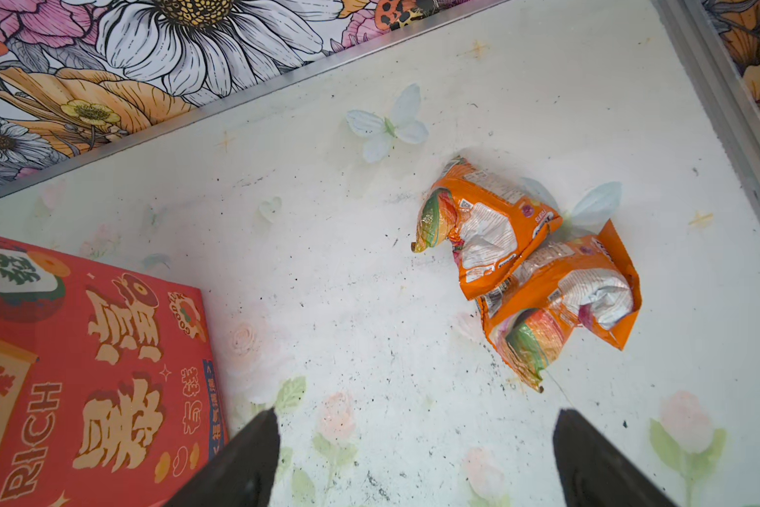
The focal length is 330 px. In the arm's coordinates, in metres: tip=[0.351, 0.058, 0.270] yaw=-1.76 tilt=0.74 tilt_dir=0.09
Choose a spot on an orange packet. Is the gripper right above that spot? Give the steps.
Orange packet: pixel (476, 210)
Where the gripper would land: (474, 355)
Error right in the picture ≈ 0.011 m
Error up in the picture ≈ 0.127 m
Picture right, in the arm's axes = (cos(yaw), sin(yaw)) = (cos(-1.76), sin(-1.76)) = (-0.188, -0.982)
Picture up, in the arm's axes = (-sin(yaw), cos(yaw)) = (0.982, -0.188)
Move = error right × picture right + error up × picture up = 0.011 × (-0.188, -0.982) + 0.127 × (0.982, -0.188) = (0.123, -0.035) m
New position = tip + move = (0.351, 0.058) + (0.123, -0.035) = (0.474, 0.023) m
Distance to move = √(0.123² + (-0.035)²) = 0.128 m
Lined up (within 0.02 m)? 0.128 ≥ 0.02, so no
